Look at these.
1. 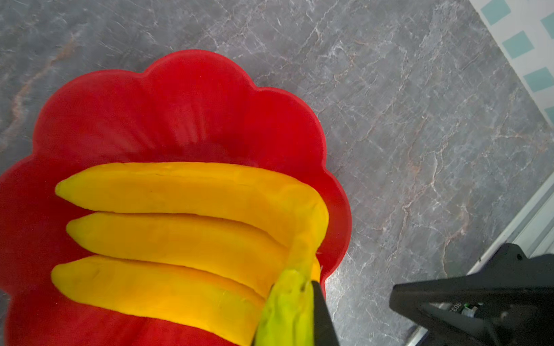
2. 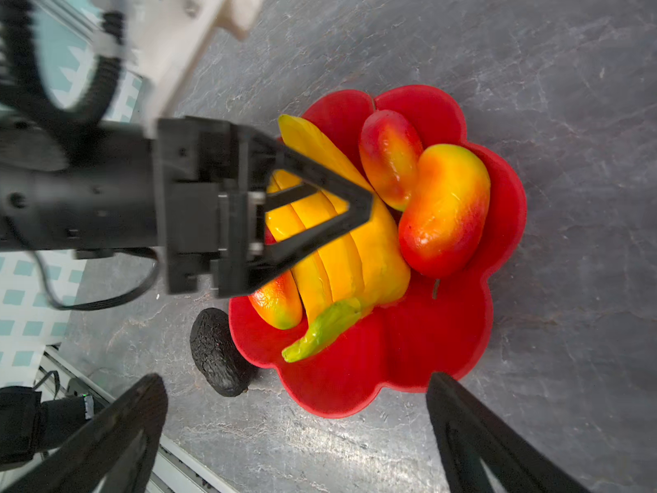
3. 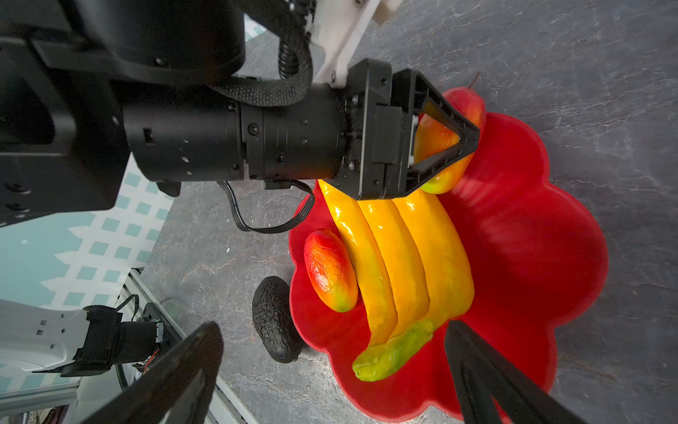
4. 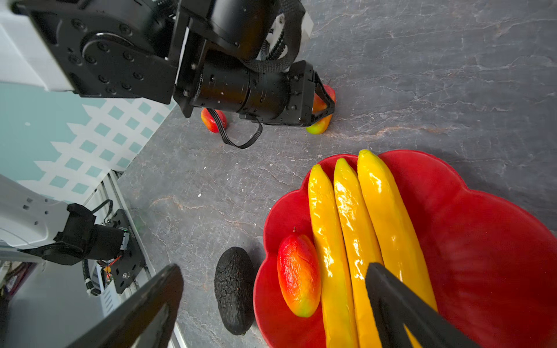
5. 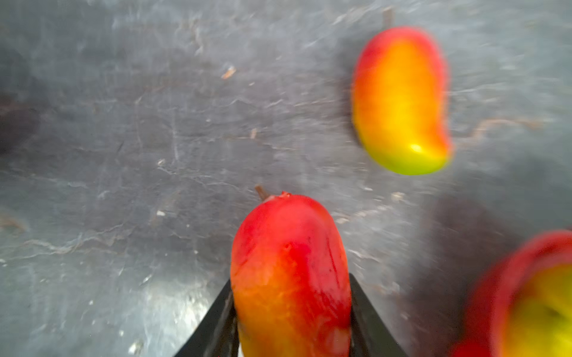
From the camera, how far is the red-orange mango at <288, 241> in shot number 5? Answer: 6.9 centimeters
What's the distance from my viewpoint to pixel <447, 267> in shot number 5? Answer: 15.2 centimeters
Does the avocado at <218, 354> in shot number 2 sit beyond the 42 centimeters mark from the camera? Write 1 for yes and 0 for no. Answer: 0
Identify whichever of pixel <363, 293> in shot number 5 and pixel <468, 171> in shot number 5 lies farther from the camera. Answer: pixel <468, 171> in shot number 5
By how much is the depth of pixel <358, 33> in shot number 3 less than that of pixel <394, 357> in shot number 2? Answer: 6.8 centimeters
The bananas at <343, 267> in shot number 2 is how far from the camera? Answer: 22.2 centimeters
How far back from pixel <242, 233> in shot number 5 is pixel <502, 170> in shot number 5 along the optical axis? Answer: 9.1 centimeters
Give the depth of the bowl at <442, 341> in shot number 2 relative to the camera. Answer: 19.1 centimeters
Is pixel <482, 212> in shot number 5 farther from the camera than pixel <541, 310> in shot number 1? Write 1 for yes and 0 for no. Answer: 1
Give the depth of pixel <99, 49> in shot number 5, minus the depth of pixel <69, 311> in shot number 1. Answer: -5.9 centimeters
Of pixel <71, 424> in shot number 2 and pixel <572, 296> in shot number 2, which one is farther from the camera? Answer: pixel <71, 424> in shot number 2
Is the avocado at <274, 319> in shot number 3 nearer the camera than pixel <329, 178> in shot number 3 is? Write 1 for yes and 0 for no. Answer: 0
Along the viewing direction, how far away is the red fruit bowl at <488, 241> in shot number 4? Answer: 17.1 centimeters
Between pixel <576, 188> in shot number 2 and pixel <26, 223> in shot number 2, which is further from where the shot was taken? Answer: pixel <576, 188> in shot number 2
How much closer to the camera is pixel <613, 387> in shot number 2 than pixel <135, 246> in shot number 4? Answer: 23.8 centimeters
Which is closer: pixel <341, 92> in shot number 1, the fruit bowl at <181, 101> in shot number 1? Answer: the fruit bowl at <181, 101> in shot number 1
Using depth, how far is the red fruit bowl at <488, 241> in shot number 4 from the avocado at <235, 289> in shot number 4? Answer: 25.9 centimeters
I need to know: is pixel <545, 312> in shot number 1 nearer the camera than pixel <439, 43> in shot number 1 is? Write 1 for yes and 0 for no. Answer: 1
